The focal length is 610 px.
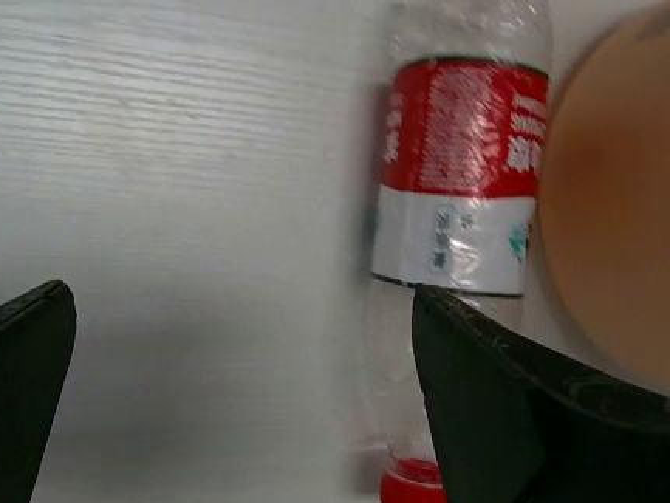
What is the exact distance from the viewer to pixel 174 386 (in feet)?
0.838

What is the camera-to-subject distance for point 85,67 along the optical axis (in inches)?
8.96

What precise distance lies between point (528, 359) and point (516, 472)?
0.017 meters

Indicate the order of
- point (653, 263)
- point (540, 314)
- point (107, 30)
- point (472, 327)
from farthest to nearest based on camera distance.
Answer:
point (540, 314) > point (653, 263) > point (107, 30) > point (472, 327)

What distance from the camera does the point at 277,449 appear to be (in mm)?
278

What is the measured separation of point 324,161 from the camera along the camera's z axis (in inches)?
10.69

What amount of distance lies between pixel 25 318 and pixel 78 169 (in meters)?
0.131

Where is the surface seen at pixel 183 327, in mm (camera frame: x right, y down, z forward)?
(-65, 32, 255)

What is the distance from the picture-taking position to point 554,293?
0.327m

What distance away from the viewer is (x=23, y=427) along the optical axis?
0.115 m

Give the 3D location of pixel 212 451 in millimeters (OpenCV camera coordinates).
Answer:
(-54, 88, 265)

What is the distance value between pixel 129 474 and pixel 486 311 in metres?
0.161

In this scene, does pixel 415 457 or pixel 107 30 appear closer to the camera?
pixel 107 30

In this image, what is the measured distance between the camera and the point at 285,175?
0.265 metres

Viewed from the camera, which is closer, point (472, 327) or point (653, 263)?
point (472, 327)

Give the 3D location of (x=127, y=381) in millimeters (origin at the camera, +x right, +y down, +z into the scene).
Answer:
(-87, 54, 247)

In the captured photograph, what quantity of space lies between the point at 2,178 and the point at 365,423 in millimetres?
194

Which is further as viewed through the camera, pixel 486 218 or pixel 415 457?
pixel 415 457

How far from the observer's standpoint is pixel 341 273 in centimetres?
28.1

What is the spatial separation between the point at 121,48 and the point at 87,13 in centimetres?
1.9

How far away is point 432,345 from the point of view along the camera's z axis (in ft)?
0.441

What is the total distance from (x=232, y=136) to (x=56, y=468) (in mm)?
155

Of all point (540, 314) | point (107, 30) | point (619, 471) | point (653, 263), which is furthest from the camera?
point (540, 314)
